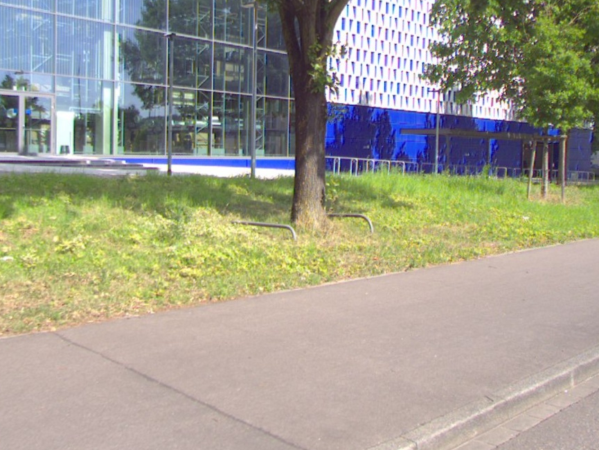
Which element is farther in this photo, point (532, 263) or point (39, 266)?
point (532, 263)

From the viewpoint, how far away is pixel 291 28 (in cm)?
1203

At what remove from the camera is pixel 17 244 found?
8.48 m

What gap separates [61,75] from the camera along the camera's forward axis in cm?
2519

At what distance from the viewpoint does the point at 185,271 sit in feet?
24.9

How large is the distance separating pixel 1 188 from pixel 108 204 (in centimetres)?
208

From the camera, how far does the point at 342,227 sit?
39.7ft

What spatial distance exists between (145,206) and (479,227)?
20.9 feet

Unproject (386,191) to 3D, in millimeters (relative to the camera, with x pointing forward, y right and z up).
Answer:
(17322, 2135, 823)

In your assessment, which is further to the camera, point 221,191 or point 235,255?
point 221,191

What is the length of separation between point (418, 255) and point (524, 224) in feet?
16.0

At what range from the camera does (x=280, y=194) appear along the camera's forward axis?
1526 cm

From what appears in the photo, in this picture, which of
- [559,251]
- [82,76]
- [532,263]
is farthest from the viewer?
[82,76]

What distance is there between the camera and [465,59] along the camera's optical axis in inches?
1163

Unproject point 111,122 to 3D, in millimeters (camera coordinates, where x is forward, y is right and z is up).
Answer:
(27071, -7591, 3977)

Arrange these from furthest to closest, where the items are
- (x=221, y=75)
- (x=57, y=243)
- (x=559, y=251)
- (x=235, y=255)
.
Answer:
(x=221, y=75) → (x=559, y=251) → (x=57, y=243) → (x=235, y=255)

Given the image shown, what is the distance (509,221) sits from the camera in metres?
14.1

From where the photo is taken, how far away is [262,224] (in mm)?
11161

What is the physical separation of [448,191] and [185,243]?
34.8 ft

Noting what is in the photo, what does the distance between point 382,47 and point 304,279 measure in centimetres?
3522

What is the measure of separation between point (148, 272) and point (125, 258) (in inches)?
25.9

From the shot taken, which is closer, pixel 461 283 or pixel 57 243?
pixel 461 283

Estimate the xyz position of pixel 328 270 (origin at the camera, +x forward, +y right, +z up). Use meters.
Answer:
(8.31, 0.34, -0.52)
